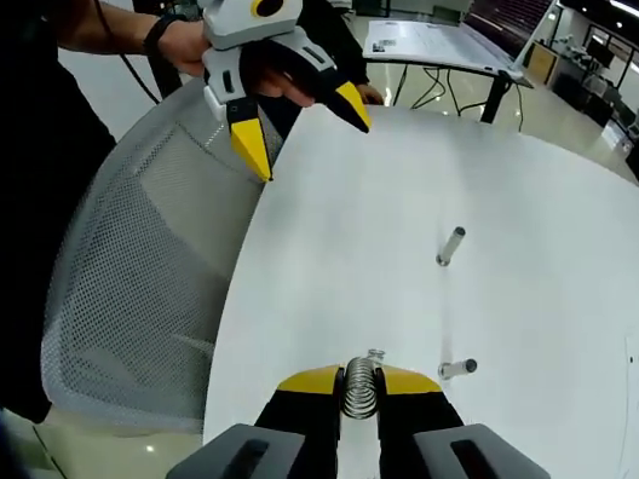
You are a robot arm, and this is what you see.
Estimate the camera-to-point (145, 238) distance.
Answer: 23.4 centimetres.
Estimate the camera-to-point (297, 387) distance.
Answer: 8.5 centimetres.
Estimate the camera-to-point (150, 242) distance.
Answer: 23.9 centimetres.
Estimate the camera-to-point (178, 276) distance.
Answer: 26.4 centimetres.
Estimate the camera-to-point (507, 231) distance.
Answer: 26.9 centimetres.
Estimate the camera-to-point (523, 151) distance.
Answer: 36.0 centimetres.
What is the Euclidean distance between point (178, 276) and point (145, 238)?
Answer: 5.9 centimetres.
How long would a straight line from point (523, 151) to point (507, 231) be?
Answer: 23.7 centimetres.
